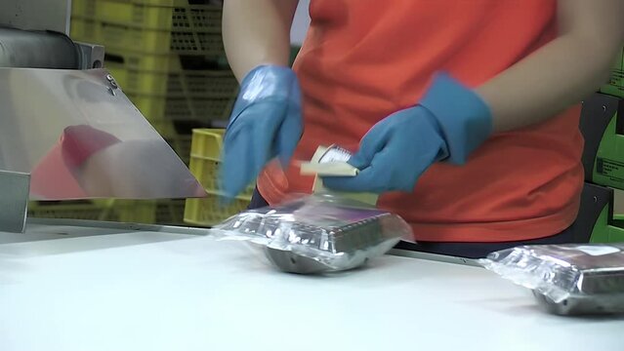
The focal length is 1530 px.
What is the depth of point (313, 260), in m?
1.767
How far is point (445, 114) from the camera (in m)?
1.955
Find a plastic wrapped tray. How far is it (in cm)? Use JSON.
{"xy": [317, 233], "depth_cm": 177.1}
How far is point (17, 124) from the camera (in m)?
1.920
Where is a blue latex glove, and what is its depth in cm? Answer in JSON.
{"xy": [419, 140], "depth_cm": 194.2}
